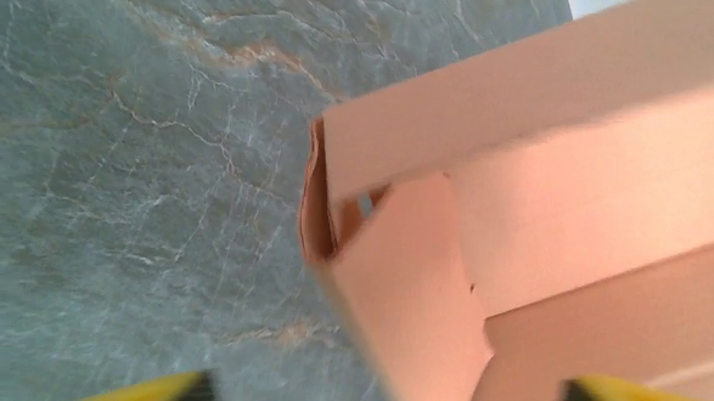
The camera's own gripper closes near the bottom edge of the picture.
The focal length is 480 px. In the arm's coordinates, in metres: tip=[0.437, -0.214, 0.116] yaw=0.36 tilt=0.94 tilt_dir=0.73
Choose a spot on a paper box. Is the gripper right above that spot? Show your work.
Paper box: pixel (541, 246)
Where the gripper would land: (152, 299)
Offset right in the image: about 0.081 m
Offset up in the image: about 0.016 m
Image right, in the arm's axes = (cos(yaw), sin(yaw)) = (cos(0.36), sin(0.36)) = (0.936, 0.352)
Image up, in the arm's axes = (-sin(yaw), cos(yaw)) = (-0.352, 0.936)
Move = offset right * image right + offset up * image up = 0.081 * (0.936, 0.352) + 0.016 * (-0.352, 0.936) = (0.070, 0.043) m
Target = tip + move = (0.437, -0.214) + (0.070, 0.043) = (0.507, -0.171) m
Length of the move = sqrt(0.070^2 + 0.043^2) = 0.082 m
Lined up (within 0.02 m)? 0.082 >= 0.02, so no
